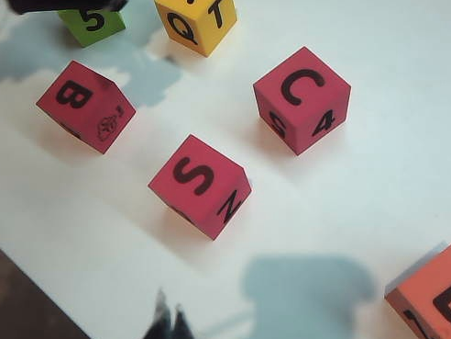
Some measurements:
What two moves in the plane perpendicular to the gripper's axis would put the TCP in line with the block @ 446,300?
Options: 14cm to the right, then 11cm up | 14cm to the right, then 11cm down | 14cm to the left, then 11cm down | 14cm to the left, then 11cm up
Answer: 14cm to the right, then 11cm down
